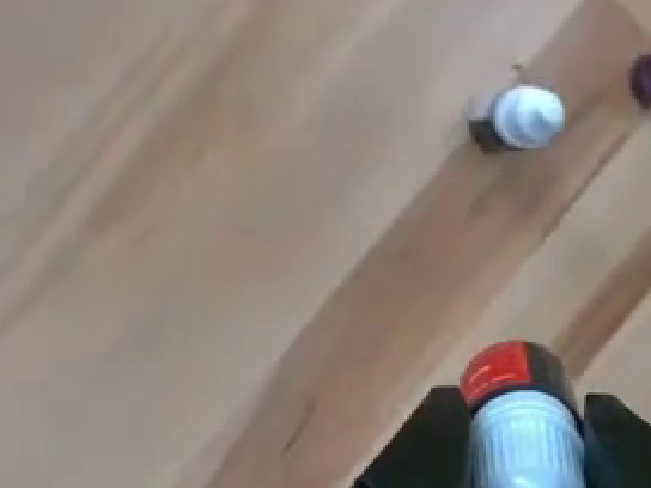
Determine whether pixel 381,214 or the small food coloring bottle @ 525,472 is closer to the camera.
small food coloring bottle @ 525,472
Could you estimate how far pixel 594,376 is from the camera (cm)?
26.4
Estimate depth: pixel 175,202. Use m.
0.244
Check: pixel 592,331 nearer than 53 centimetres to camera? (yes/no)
yes
